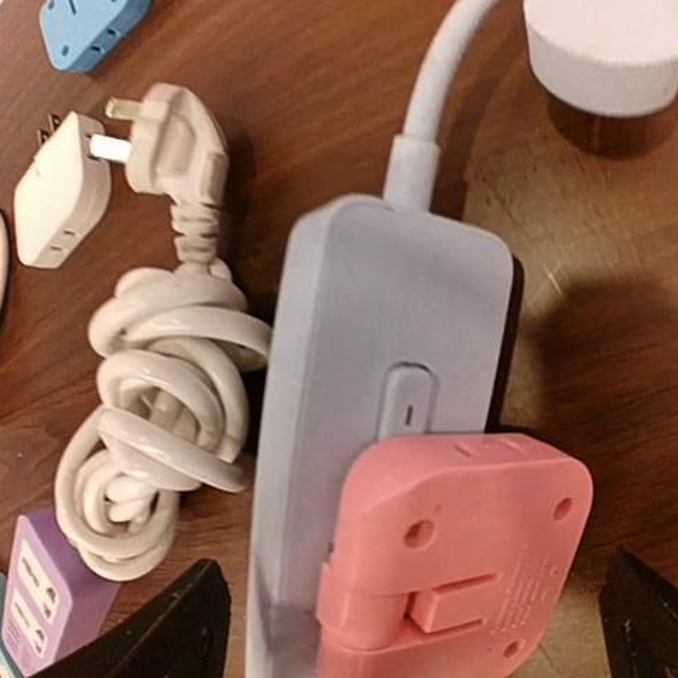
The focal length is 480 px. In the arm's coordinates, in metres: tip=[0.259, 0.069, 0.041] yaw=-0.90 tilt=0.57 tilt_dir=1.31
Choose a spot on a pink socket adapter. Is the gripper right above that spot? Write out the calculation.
Pink socket adapter: at (459, 533)
Going straight down, the gripper lands at: (415, 592)
Gap right in the picture ~ 0.013 m
Gap up in the picture ~ 0.021 m
Picture right, in the arm's axes = (cos(yaw), sin(yaw)) = (cos(-0.90), sin(-0.90)) = (0.622, -0.783)
Picture up, in the arm's axes = (-sin(yaw), cos(yaw)) = (0.783, 0.622)
Move = gap right * picture right + gap up * picture up = 0.013 * (0.622, -0.783) + 0.021 * (0.783, 0.622) = (0.025, 0.003) m
Target = tip + move = (0.259, 0.069) + (0.025, 0.003) = (0.284, 0.072) m
Distance to move = sqrt(0.025**2 + 0.003**2) = 0.025 m
Lined up (within 0.02 m)? 0.025 >= 0.02, so no
